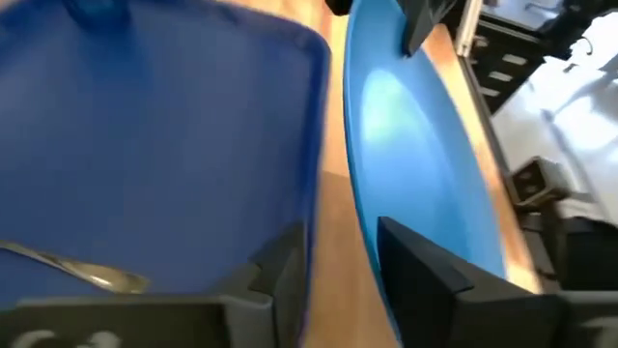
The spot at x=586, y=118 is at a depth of 232.0 cm.
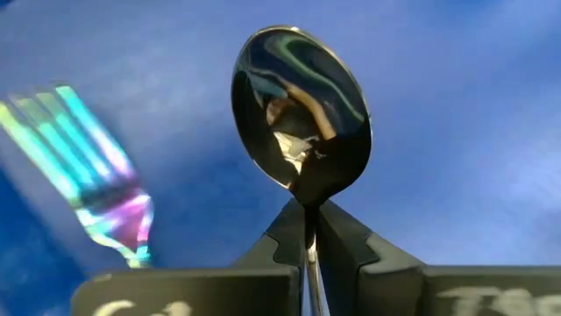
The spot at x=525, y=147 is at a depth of 20.0 cm.
